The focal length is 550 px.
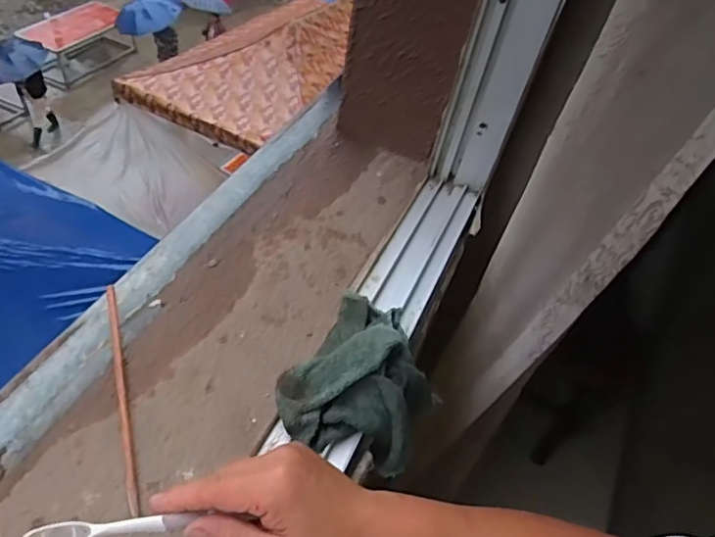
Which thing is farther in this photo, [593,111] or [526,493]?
[526,493]

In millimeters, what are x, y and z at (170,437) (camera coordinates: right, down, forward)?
(-145, 132, 429)

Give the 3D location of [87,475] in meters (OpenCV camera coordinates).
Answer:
(-0.197, 0.152, 0.403)

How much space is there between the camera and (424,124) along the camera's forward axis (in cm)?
65.6

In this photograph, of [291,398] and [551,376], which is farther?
[551,376]

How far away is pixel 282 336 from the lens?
19.96 inches

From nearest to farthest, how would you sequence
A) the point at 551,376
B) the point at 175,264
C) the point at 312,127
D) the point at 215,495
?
the point at 215,495 < the point at 175,264 < the point at 312,127 < the point at 551,376

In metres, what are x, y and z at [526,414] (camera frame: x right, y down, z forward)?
(0.413, 0.358, 1.348)

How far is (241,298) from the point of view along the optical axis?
531 mm

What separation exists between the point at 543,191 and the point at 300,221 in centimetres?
26.2

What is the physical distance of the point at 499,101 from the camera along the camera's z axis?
586 millimetres

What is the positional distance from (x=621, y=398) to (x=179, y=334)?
1328mm

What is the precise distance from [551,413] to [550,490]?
0.645 ft

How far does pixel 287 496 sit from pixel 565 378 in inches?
46.02

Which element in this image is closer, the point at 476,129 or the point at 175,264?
the point at 175,264

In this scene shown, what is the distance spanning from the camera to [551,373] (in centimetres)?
134.3

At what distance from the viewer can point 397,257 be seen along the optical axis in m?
0.59

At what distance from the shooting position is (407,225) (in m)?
0.62

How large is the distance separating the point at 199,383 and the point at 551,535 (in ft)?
0.96

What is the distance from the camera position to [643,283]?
1.29m

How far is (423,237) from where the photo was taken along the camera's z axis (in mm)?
611

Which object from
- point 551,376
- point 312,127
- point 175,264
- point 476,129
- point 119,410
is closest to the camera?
point 119,410

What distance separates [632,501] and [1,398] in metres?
1.62
